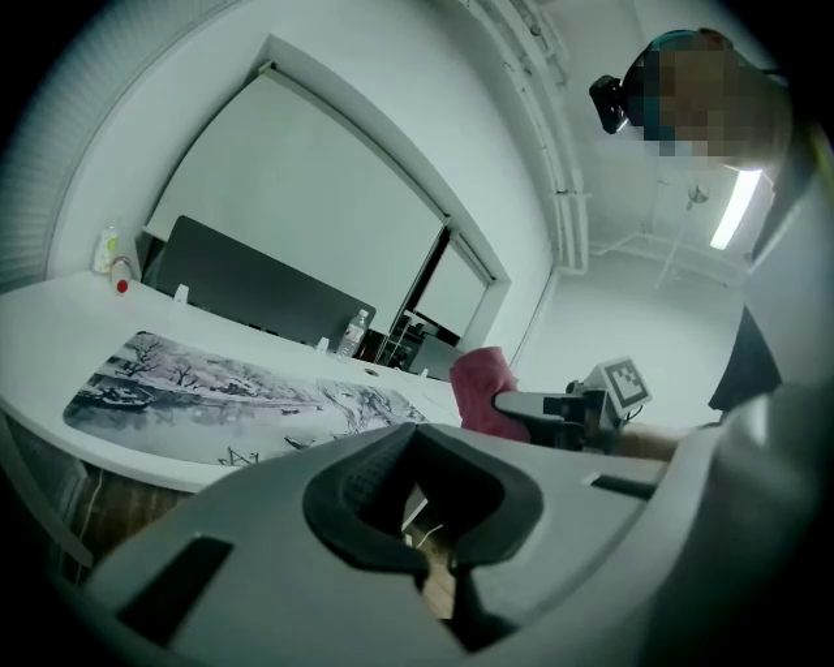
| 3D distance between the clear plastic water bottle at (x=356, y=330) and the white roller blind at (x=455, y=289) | 1024 millimeters |
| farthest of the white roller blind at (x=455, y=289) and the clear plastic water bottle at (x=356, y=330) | the white roller blind |
